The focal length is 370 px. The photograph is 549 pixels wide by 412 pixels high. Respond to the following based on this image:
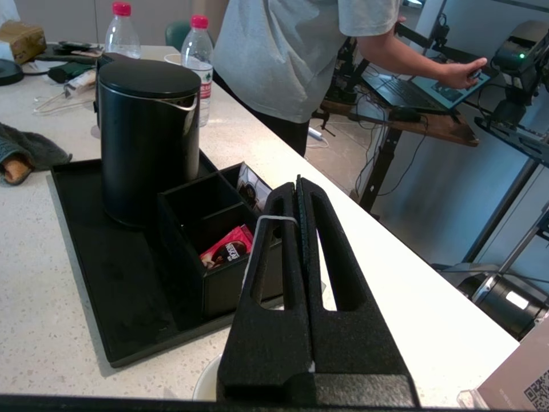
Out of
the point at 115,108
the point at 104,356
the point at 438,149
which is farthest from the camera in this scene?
the point at 438,149

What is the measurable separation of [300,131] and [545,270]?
2.714 feet

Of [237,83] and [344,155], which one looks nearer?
[237,83]

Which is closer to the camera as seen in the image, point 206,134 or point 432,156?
point 206,134

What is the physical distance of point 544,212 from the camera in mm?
1021

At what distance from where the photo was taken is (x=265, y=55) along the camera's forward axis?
37.03 inches

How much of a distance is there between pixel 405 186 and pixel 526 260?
0.657 metres

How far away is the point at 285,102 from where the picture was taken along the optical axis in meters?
0.985

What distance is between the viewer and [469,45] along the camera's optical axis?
4.808 feet

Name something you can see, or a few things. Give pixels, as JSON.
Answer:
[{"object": "thin white string", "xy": [266, 217]}]

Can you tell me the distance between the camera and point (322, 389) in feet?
0.206

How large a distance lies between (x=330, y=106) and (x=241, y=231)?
83.6 centimetres

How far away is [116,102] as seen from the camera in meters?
0.402

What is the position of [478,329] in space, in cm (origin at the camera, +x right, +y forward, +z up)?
(25.0, 45.3, -15.1)

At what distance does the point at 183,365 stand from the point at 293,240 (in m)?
0.306

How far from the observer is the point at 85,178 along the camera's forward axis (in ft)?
1.843

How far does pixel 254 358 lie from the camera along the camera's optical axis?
6.9cm

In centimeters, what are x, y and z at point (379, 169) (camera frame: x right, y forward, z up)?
(40.1, 142.3, 14.2)
